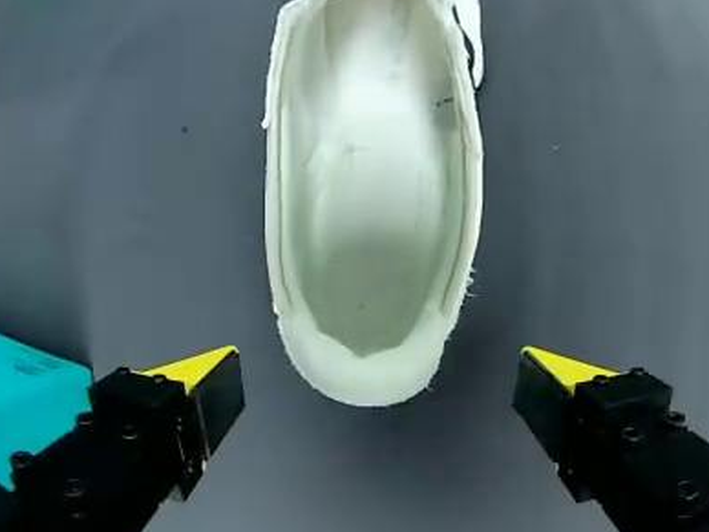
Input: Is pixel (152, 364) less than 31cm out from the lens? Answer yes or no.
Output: yes
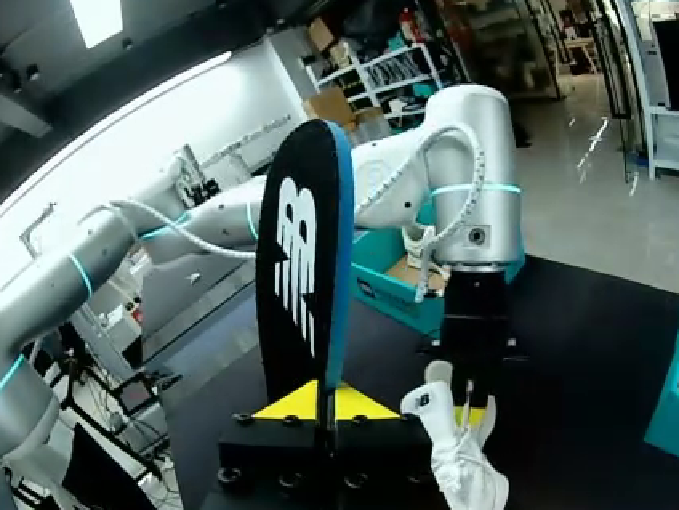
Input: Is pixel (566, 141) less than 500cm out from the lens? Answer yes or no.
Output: yes
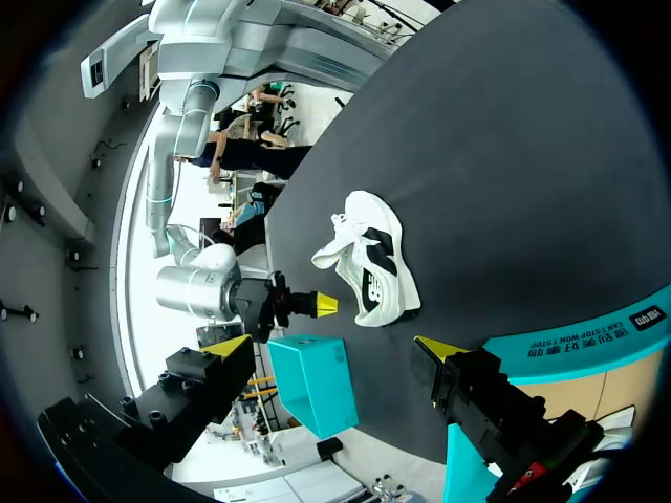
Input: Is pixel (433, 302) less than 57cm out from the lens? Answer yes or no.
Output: yes
